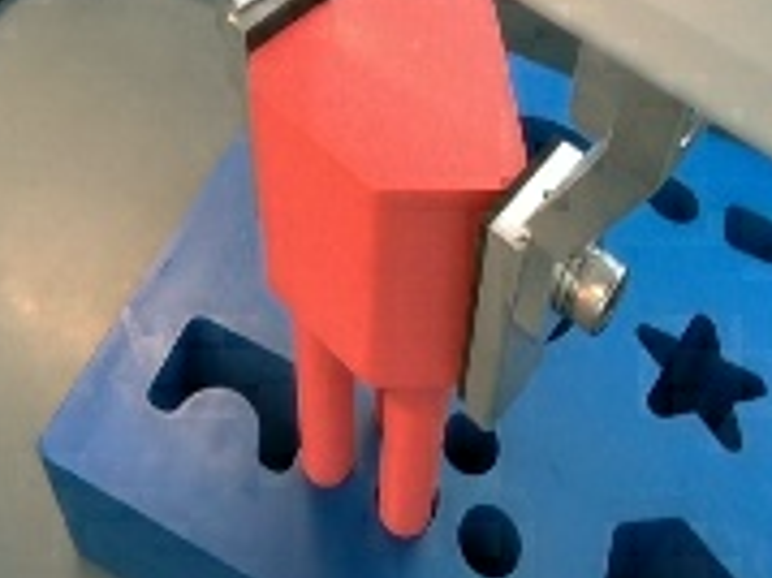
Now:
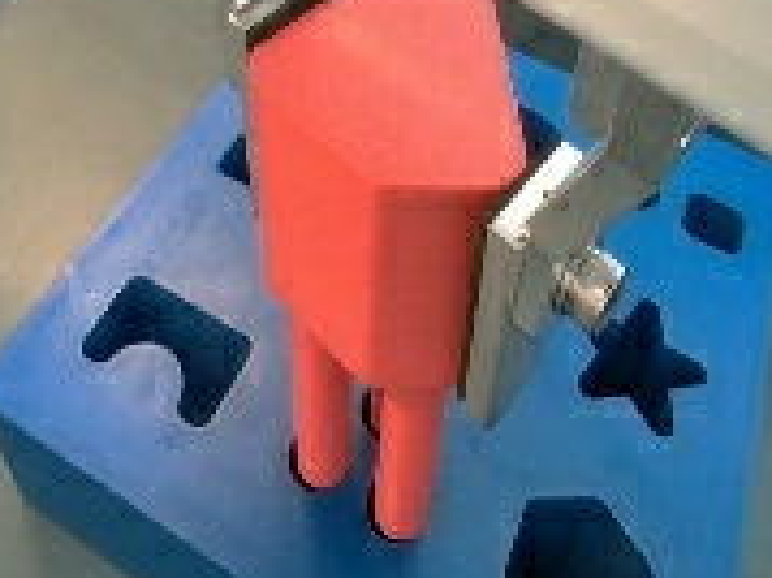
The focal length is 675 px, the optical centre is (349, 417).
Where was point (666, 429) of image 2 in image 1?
[735, 444]
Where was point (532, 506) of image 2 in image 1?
[621, 529]
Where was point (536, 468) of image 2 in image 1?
[619, 492]
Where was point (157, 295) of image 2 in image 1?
[218, 334]
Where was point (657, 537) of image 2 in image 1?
[741, 553]
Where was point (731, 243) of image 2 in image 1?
[770, 253]
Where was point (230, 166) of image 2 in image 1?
hidden
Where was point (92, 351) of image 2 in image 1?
[160, 399]
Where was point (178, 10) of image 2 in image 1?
[184, 29]
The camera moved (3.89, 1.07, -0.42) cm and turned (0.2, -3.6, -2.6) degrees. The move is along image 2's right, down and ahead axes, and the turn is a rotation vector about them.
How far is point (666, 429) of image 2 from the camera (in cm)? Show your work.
Match in image 1: (735, 444)
Lens distortion: small
Without the rotation = (735, 444) rotated by (-0.2, 3.6, 2.6) degrees = (792, 467)
Shift in x = 792 - 666 = 126 px
Pixels from centre = 792 - 349 = 443 px
Depth = (focal length · move right - pixels from centre · move ahead) / shift = (675 · 3.89 - 443 · (-0.42)) / 126 = (2625.75 - (-186.06)) / 126 = 2811.81 / 126 = 22.3 cm
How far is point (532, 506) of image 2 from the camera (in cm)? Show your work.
Match in image 1: (621, 529)
Lens distortion: small, but non-square pixels can throw off triangulation
Depth ≈ 20.7 cm
